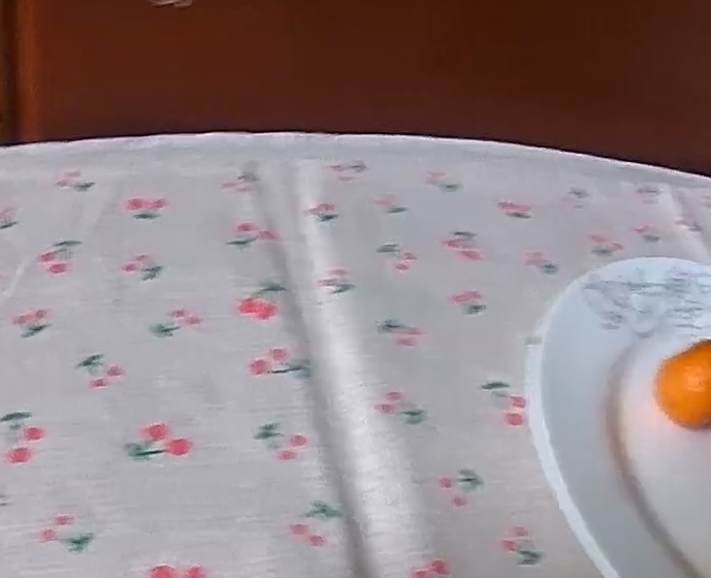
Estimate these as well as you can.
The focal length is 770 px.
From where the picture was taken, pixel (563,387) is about 9.5 inches away.
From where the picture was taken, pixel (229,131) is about 13.0 inches away.
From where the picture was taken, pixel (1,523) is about 7.3 inches away.
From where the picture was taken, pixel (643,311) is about 11.2 inches away.
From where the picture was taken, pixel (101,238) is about 10.8 inches away.
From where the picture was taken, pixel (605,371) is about 10.1 inches away.
